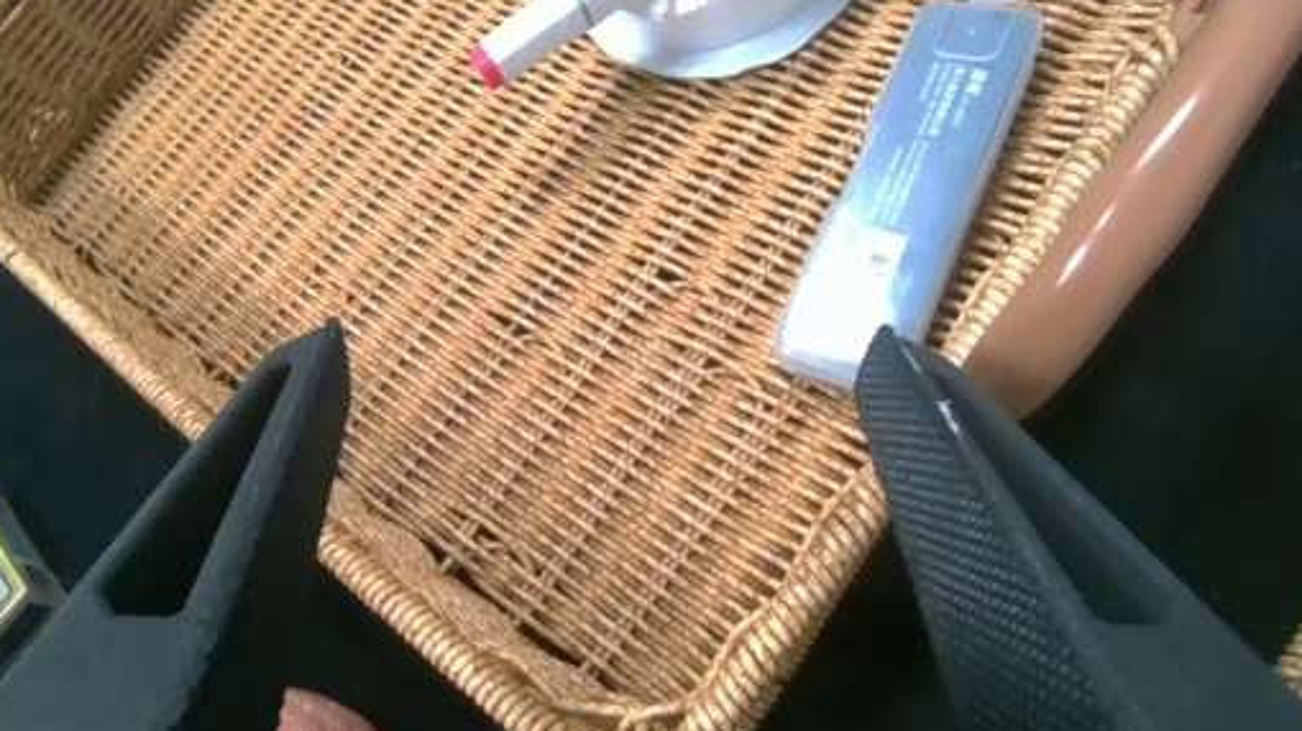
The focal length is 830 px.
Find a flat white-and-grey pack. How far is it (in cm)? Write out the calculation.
Location: (917, 146)
Endpoints: (864, 140), (982, 190)
Size in pixels = √((982 − 864)² + (190 − 140)²) = 128 px
Physical size ≈ 3.5 cm
Distance = focal length × physical size ÷ size in pixels = 830 × 3.5 ÷ 128 = 22.7 cm
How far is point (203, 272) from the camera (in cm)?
31.5
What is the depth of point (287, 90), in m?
0.336
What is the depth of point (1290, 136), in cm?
22.6
